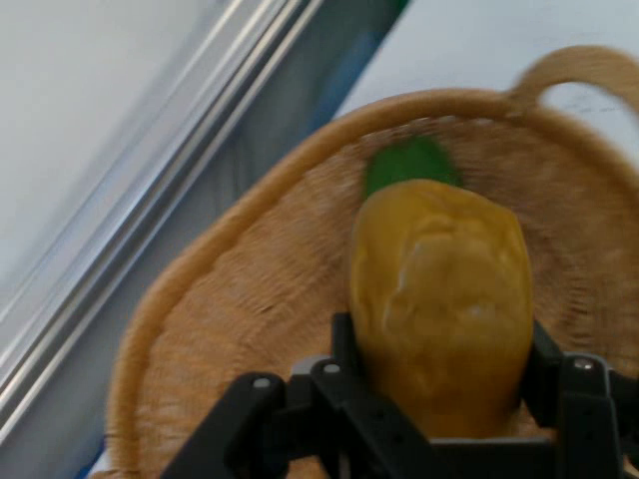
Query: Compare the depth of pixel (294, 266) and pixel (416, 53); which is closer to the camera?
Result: pixel (294, 266)
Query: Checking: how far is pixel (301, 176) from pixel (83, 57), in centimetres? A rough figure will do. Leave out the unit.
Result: 27
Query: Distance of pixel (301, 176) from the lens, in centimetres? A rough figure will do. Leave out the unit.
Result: 43
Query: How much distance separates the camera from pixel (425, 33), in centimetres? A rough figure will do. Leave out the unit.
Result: 54
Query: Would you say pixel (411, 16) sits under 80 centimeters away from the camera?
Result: Yes
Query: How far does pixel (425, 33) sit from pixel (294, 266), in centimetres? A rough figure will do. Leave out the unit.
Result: 25
